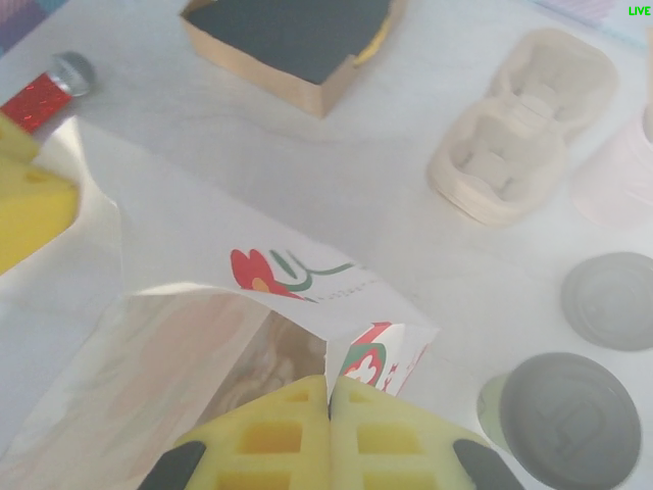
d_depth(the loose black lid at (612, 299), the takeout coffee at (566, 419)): 12 centimetres.
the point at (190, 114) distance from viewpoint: 50 centimetres.
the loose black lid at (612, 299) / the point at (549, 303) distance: 5 centimetres.
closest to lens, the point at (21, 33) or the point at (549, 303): The point at (549, 303).
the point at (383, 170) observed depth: 46 centimetres.
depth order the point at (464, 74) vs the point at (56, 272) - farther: The point at (464, 74).
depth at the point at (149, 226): 10 centimetres.
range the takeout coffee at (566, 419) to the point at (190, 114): 49 centimetres.
